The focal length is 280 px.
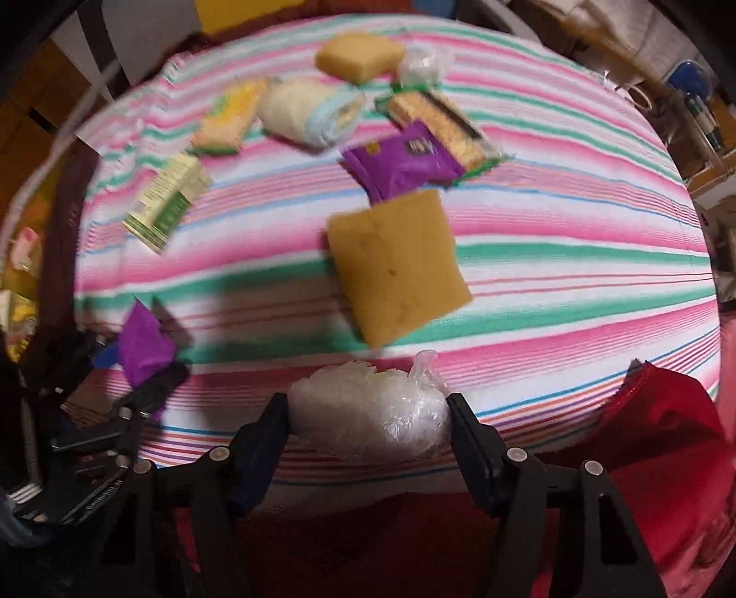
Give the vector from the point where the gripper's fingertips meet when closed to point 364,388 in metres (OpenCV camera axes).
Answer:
(-0.002, -0.010, -0.018)

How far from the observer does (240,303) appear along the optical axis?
0.180 metres

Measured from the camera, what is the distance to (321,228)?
0.610 feet

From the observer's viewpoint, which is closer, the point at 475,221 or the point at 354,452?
the point at 354,452

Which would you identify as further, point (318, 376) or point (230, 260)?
point (230, 260)

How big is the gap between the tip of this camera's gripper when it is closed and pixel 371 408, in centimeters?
2.3

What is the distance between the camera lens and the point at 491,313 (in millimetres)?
176

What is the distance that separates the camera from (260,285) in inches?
7.14

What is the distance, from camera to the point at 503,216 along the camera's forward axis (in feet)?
0.606

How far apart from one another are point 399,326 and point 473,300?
0.196 feet

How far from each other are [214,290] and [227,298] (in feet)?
0.044

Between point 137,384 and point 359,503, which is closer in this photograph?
point 137,384

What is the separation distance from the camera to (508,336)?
17.4 cm

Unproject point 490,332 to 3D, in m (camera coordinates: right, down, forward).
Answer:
(0.082, 0.007, 0.175)

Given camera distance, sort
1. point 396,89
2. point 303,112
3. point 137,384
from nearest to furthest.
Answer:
point 137,384
point 303,112
point 396,89

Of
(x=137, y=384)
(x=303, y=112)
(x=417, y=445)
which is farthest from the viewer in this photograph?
(x=303, y=112)

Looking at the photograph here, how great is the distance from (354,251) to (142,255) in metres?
0.192

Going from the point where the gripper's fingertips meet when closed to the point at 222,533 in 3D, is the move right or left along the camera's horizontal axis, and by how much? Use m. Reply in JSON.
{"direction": "left", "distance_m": 0.033}

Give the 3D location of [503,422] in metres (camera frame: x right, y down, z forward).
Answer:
(0.092, 0.067, 0.167)

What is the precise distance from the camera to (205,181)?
18.9 centimetres

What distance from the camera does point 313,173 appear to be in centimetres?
19.2

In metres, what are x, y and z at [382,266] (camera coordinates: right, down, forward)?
(0.008, -0.029, 0.146)

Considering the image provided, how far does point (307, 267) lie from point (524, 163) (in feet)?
0.673

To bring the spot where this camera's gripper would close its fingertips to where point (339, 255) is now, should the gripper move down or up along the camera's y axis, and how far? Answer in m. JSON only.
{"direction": "up", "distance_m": 0.073}

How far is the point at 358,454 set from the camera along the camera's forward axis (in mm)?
106

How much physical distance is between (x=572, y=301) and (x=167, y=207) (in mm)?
321

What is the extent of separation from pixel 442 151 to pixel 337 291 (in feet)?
0.415
